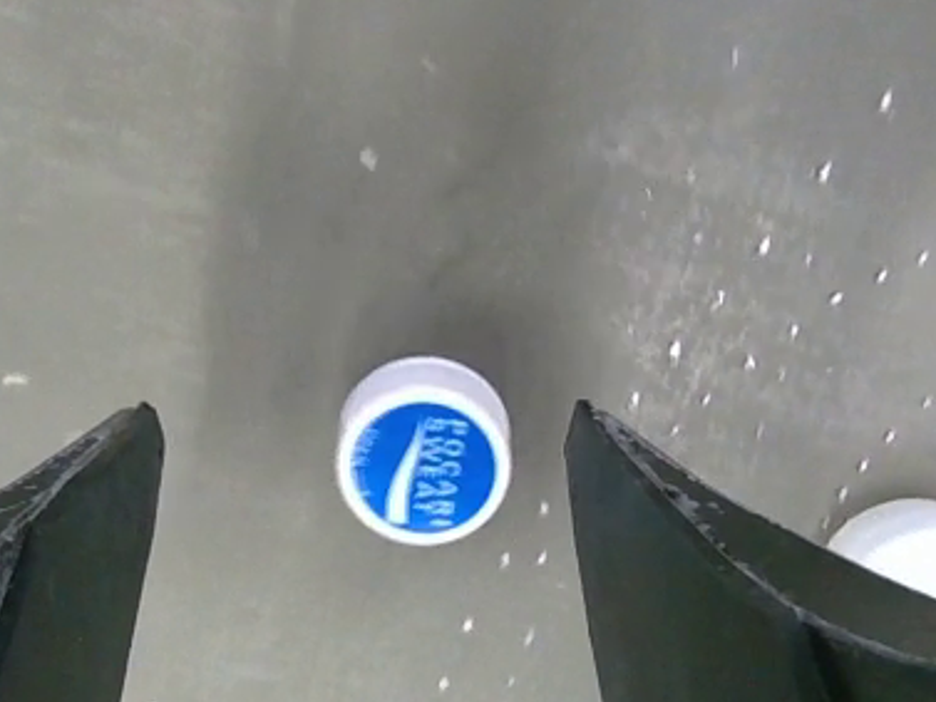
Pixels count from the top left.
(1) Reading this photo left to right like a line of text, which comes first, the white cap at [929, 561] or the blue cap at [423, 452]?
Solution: the blue cap
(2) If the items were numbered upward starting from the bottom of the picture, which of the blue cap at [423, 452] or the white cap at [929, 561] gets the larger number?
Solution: the blue cap
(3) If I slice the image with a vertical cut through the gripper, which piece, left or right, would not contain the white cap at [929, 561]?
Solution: left
